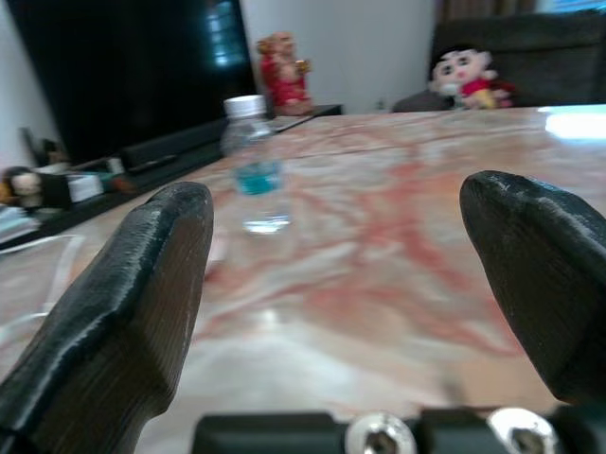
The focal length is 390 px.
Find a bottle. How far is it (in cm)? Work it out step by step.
Location: (247, 137)
Endpoints: (237, 98), (270, 233)
Span in pixels = sqrt((270 - 237)^2 + (233 - 98)^2) = 139 px
Actual span: about 14.0 cm
Distance from the camera = focal length * actual span / span in pixels = 390 * 14.0 / 139 = 39.3 cm
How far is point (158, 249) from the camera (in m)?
0.064
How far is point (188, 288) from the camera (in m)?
0.079
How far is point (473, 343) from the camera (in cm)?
22.9
